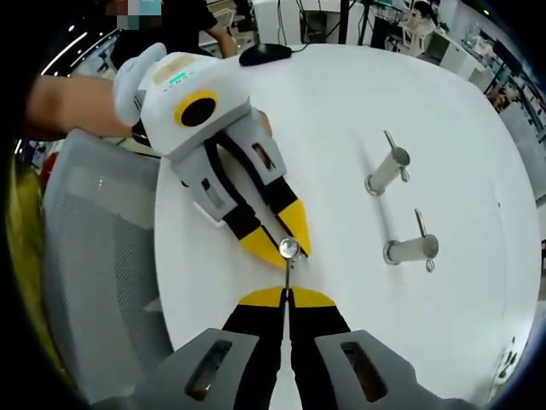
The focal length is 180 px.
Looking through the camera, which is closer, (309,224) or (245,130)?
(245,130)

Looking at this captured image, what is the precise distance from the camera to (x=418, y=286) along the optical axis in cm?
14.5

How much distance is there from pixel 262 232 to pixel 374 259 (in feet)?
0.382

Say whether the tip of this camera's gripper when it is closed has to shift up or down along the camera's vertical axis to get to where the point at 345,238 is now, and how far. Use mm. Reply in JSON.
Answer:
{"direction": "up", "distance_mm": 32}

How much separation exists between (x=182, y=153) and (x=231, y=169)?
9.7 cm

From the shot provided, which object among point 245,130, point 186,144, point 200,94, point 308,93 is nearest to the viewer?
point 200,94

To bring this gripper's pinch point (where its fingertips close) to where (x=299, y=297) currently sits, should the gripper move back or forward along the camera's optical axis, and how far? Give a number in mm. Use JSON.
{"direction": "back", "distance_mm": 31}

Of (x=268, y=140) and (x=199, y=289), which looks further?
(x=199, y=289)

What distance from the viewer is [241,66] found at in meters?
0.281

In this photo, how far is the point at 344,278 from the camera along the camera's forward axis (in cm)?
15.8

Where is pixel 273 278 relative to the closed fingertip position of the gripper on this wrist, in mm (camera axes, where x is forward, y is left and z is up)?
(39, 13, -5)

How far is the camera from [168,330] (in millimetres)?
149

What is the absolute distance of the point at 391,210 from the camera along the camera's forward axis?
0.570 ft

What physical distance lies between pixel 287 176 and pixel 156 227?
0.178 m

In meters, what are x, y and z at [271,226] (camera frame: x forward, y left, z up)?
(0.179, 0.011, -0.018)

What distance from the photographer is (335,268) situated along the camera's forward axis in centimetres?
16.2

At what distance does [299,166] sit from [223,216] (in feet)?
0.343

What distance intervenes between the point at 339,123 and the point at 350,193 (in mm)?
101

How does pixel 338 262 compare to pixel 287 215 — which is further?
pixel 338 262

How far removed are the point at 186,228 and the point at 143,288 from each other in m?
0.123

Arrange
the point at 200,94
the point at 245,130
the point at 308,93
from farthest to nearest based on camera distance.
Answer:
the point at 308,93 → the point at 245,130 → the point at 200,94

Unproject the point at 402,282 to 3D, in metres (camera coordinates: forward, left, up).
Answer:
(0.149, -0.127, -0.079)

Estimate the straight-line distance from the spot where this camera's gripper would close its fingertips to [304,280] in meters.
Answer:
0.040

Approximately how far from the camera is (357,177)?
0.188 m

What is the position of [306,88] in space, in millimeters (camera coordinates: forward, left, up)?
(240, -39, 190)

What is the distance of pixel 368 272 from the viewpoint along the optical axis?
157mm

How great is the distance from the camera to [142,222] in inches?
8.00
